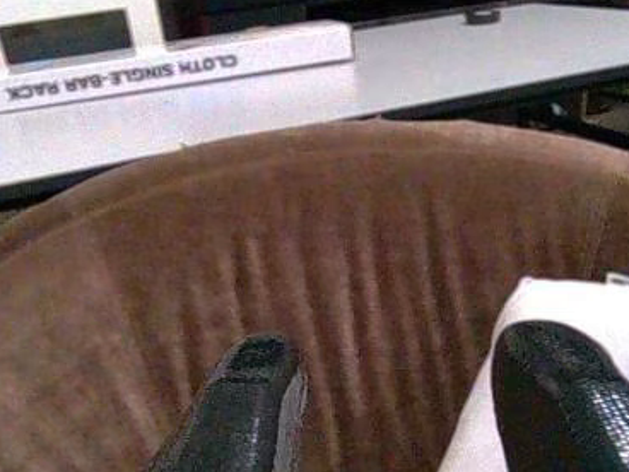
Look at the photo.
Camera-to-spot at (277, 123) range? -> Approx. 79.9 cm.
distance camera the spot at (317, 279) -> Approx. 62.3 cm.
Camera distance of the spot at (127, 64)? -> Approx. 105.0 cm.
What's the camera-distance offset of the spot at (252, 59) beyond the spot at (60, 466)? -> Approx. 52.8 cm.
